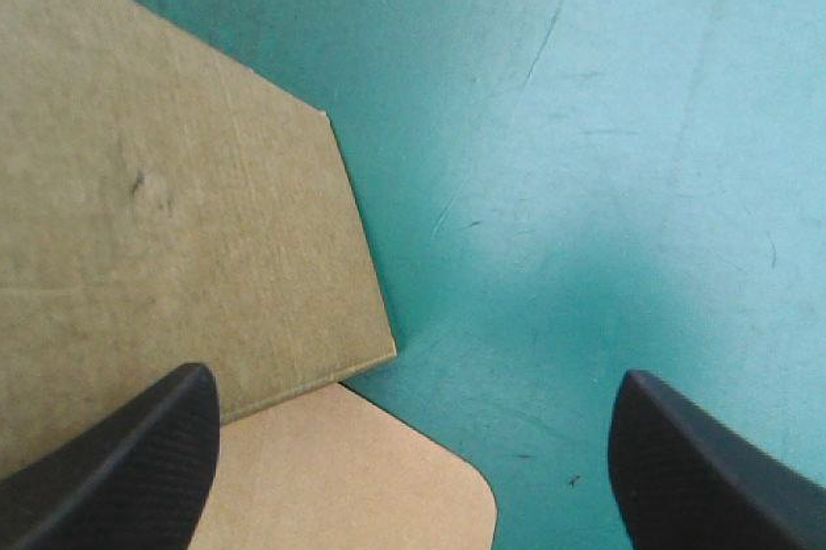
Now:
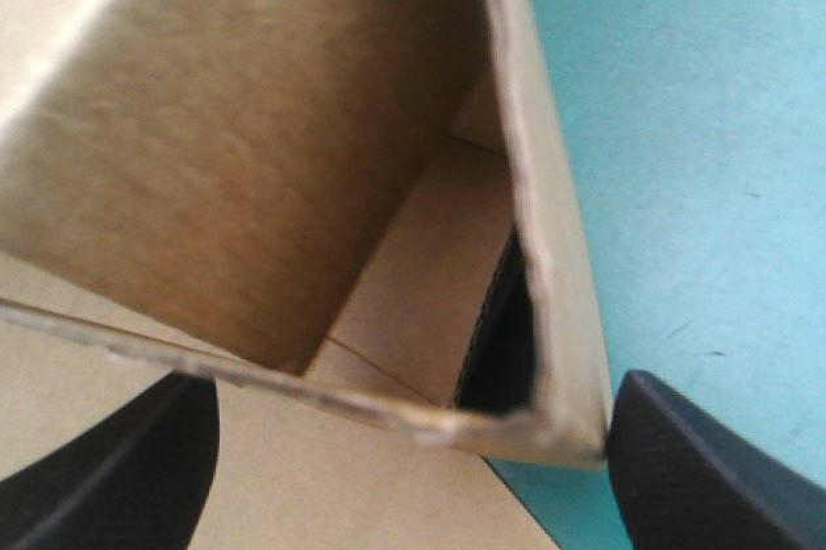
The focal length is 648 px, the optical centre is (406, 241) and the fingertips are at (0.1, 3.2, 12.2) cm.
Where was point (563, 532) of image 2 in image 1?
[396, 405]
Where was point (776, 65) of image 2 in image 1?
out of view
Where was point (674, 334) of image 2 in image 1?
[439, 219]
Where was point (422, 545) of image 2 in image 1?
[301, 458]
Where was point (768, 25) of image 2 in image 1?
out of view
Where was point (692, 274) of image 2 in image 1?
[440, 163]
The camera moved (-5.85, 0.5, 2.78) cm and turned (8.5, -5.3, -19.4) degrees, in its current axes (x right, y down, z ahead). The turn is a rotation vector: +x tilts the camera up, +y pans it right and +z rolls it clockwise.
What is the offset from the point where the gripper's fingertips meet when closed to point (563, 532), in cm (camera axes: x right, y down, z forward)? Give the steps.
Same point in image 1: (396, 405)
Lens distortion: small
With the camera's turn undone = (396, 405) rotated by (-8.5, 5.3, 19.4) degrees = (383, 507)
Shift in x = 383 − 563 = -180 px
Pixels from centre = 383 − 406 = -23 px
Depth = (focal length × move right − pixels from centre × move ahead) ÷ shift = (648 × (-5.85) − (-23) × 2.78) ÷ (-180) = (-3790.8 − (-63.94)) ÷ (-180) = -3726.86 ÷ (-180) = 20.7 cm
Right of the camera = (x − centre x) × depth ÷ focal length = (563 − 406) × 20.7 ÷ 648 = 5.0 cm
Down from the camera = (y − centre y) × depth ÷ focal length = (532 − 241) × 20.7 ÷ 648 = 9.3 cm
From the fingertips = (right, down, depth) − fingertips = (5.0, 9.3, 20.7) − (0.1, 3.2, 12.2) = (4.9, 6.1, 8.5) cm
Is that point where the fingertips would close? no
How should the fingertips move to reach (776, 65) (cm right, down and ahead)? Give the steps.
Same point in image 1: out of view, so can't triangulate
Depth ≈ 23.2 cm
Right of the camera ≈ 13.1 cm
Down from the camera ≈ -6.2 cm
From the fingertips = (right, down, depth) − fingertips = (13.1, -6.2, 23.2) − (0.1, 3.2, 12.2) = (13.0, -9.4, 11.0) cm
Is that point where the fingertips would close? no
